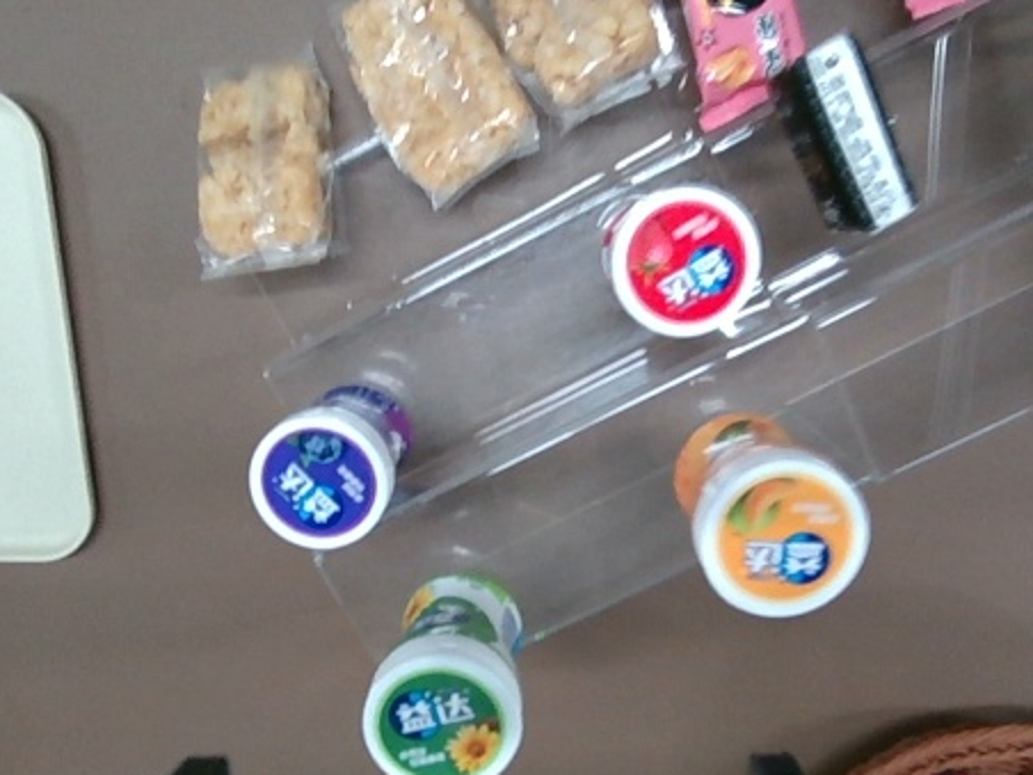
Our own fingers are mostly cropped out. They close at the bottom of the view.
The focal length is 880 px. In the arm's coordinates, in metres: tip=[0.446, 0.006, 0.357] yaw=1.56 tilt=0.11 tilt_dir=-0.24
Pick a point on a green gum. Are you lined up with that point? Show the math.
Green gum: pixel (442, 712)
Spot straight below the gripper: (545, 466)
Error right in the image: about -0.033 m
Error up in the image: about -0.065 m
Image right, in the arm's axes = (cos(yaw), sin(yaw)) = (cos(1.56), sin(1.56)) = (0.011, 1.000)
Image up, in the arm's axes = (-sin(yaw), cos(yaw)) = (-1.000, 0.011)
Move = error right * image right + error up * image up = -0.033 * (0.011, 1.000) + (-0.065) * (-1.000, 0.011) = (0.065, -0.034) m
Target = tip + move = (0.446, 0.006) + (0.065, -0.034) = (0.511, -0.028) m
Length of the move = sqrt(0.065^2 + (-0.034)^2) = 0.073 m
Lined up (within 0.02 m)? 0.073 >= 0.02, so no
